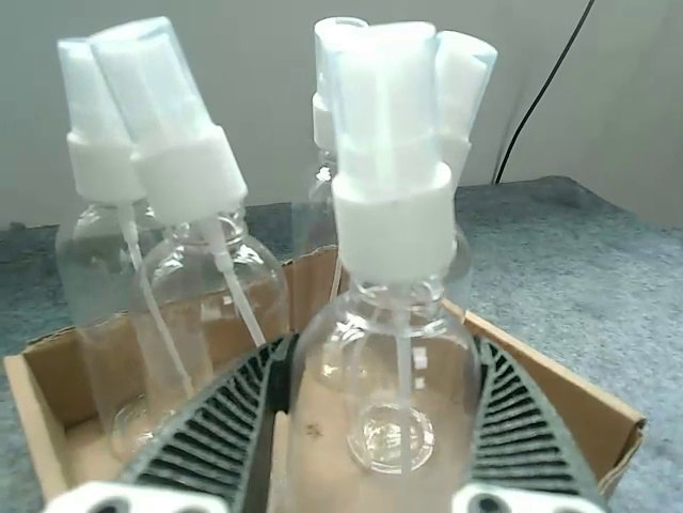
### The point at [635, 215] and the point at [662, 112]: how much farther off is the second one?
10.5 cm.

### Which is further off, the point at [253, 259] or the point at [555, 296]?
The point at [555, 296].

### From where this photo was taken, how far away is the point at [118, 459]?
17.8 cm.

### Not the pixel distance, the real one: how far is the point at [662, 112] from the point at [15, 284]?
62.2 cm.

